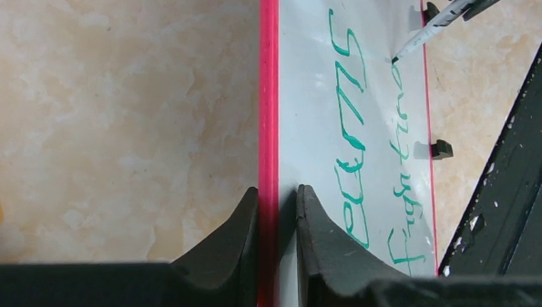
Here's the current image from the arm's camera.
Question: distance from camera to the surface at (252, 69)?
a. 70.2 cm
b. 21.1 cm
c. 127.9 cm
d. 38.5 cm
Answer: d

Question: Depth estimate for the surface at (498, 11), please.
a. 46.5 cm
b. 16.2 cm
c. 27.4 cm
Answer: a

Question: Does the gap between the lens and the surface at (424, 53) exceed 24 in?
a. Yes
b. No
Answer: b

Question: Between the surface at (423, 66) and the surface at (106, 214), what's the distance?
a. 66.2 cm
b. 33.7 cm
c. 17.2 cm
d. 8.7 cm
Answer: b

